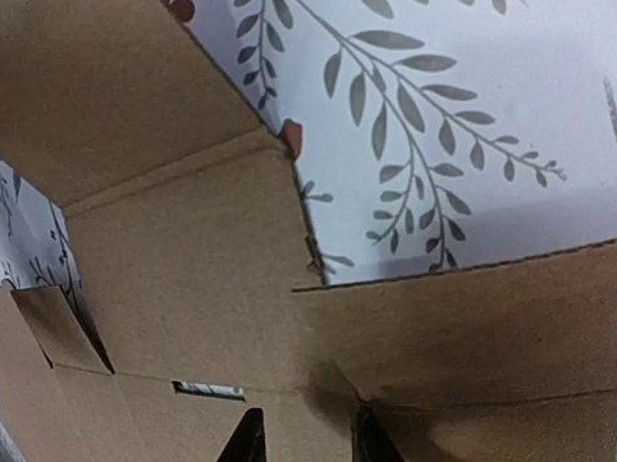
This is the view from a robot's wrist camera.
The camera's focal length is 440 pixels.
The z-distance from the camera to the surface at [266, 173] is 9.3 cm.
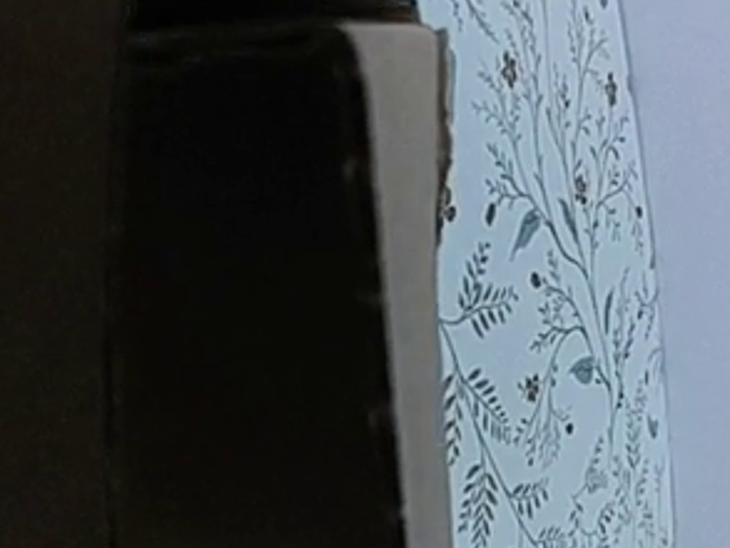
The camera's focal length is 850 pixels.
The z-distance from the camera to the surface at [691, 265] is 50.0 cm.
